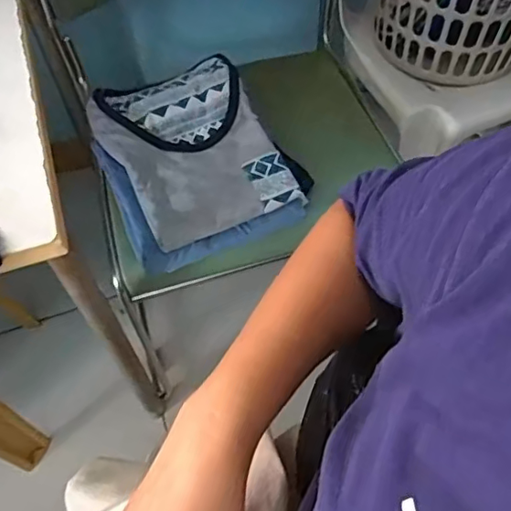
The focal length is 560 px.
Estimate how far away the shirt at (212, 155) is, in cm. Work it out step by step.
Opposite edges: (145, 87), (212, 252)
Real size ≈ 23.6 cm
Apparent size = sqrt((212 - 145)^2 + (252 - 87)^2) = 178 px
Distance from the camera = focal length * real size / apparent size = 560 * 23.6 / 178 = 74.2 cm
